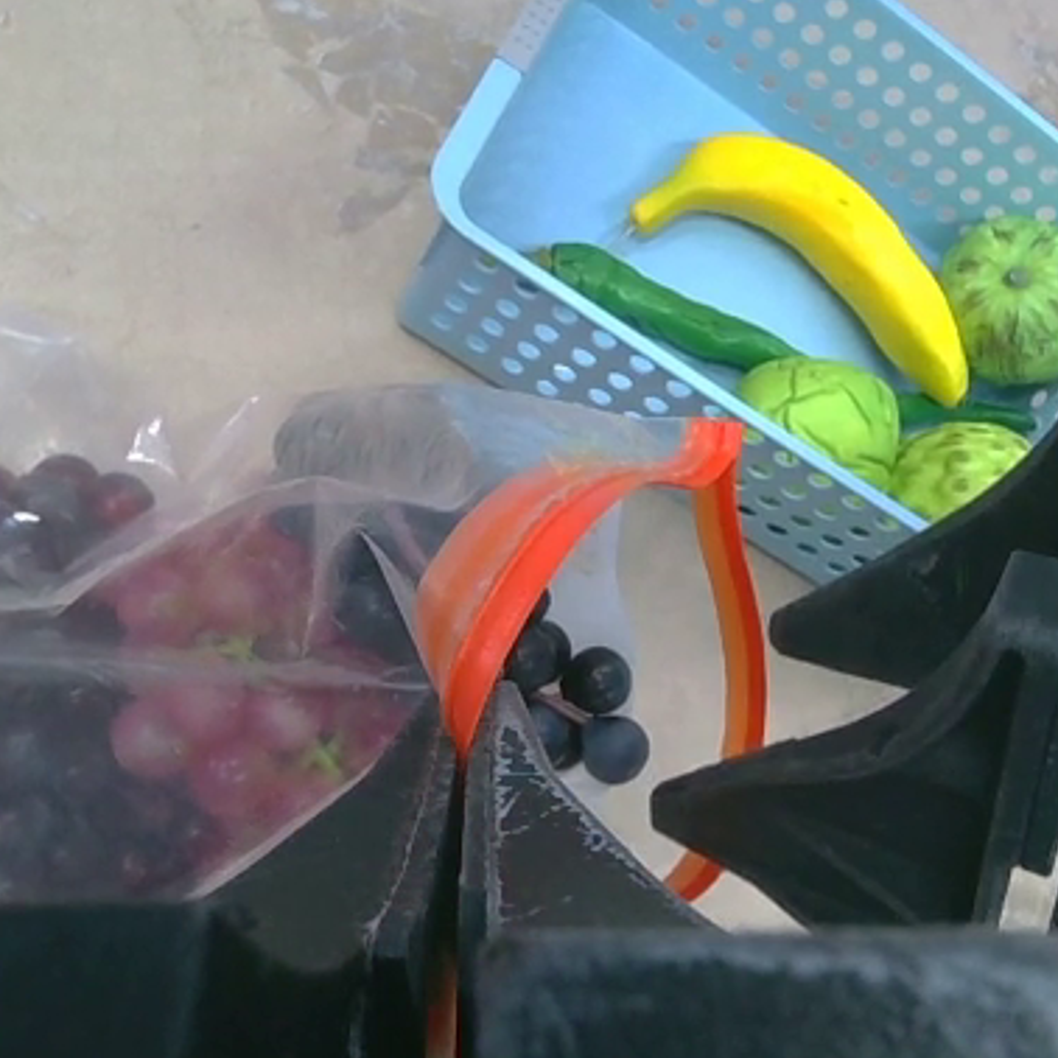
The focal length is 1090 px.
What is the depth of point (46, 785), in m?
0.26
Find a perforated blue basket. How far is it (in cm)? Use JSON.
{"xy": [689, 15], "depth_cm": 45.3}
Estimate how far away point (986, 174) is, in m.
0.47
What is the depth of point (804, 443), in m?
0.35
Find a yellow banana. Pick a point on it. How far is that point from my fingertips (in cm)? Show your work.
Where the fingertips would meet: at (471, 705), depth ≈ 14.8 cm
Yellow banana: at (771, 183), depth ≈ 44.2 cm
Forward = object depth − fingertip depth = 44.2 − 14.8 = 29.4 cm
Right of the fingertips ≈ 10.5 cm
Down from the fingertips ≈ -16.3 cm
Distance = √(forward² + right² + down²) = √(29.4² + 10.5² + (-16.3)²) = 35.2 cm
